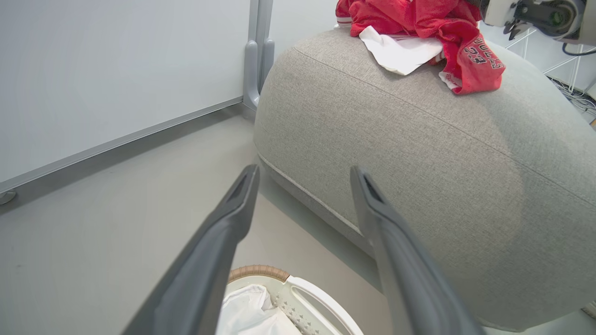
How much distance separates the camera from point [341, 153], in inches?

12.9 in

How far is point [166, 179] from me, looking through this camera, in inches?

19.8 in

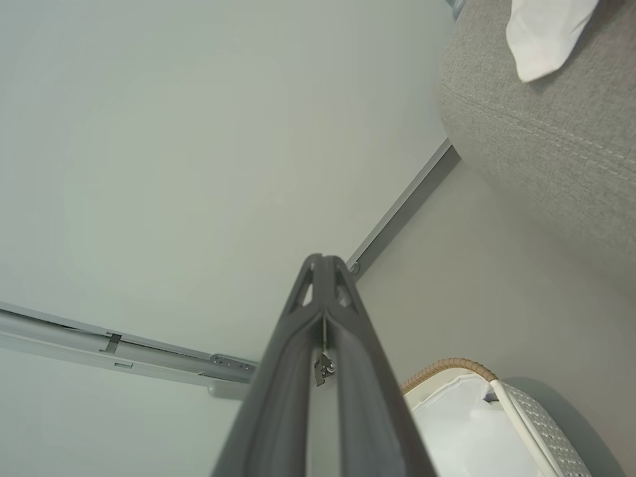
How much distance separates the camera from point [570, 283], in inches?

17.6 in

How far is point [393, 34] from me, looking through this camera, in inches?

21.3 in

